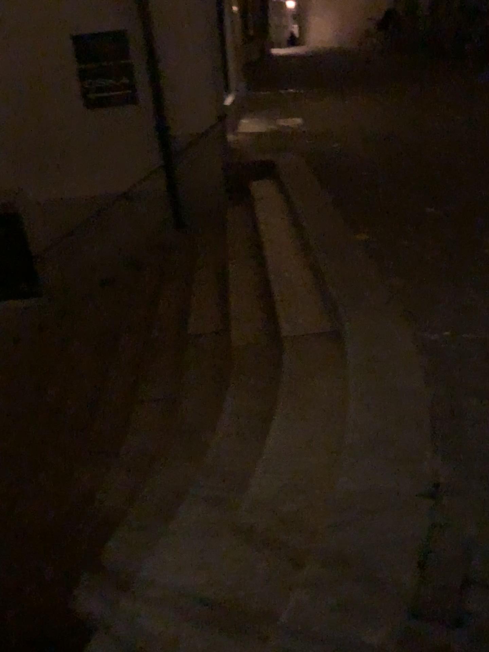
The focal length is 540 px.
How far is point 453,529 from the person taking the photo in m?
1.58

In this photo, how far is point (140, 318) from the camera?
4820 millimetres

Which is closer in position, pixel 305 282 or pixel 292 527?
pixel 292 527

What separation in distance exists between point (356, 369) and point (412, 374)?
0.23 m

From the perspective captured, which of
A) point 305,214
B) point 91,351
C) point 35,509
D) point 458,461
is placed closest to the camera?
point 458,461

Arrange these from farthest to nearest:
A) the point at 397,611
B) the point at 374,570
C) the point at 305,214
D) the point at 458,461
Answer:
1. the point at 305,214
2. the point at 458,461
3. the point at 374,570
4. the point at 397,611

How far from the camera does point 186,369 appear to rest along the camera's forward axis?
3.61 metres

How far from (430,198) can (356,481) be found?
3304 millimetres

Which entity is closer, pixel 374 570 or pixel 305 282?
pixel 374 570

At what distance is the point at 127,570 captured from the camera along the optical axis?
210 centimetres

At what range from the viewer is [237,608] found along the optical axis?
163cm

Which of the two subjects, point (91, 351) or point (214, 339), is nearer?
point (214, 339)

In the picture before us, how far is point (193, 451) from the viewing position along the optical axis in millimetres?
2756

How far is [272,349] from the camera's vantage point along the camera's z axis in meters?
3.23

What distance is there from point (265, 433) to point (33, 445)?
2.34 meters

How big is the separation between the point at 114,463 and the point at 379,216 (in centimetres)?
264

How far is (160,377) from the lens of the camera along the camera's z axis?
3.77 meters

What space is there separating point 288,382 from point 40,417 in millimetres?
2498

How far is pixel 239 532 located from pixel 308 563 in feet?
1.25

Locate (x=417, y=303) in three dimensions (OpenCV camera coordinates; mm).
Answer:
(921, -84, 2848)

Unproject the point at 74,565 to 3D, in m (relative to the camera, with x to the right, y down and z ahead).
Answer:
(-0.77, 1.12, 2.45)

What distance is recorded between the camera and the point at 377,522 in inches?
64.5

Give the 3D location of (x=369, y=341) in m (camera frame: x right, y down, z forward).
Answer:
(0.60, 0.11, 2.56)
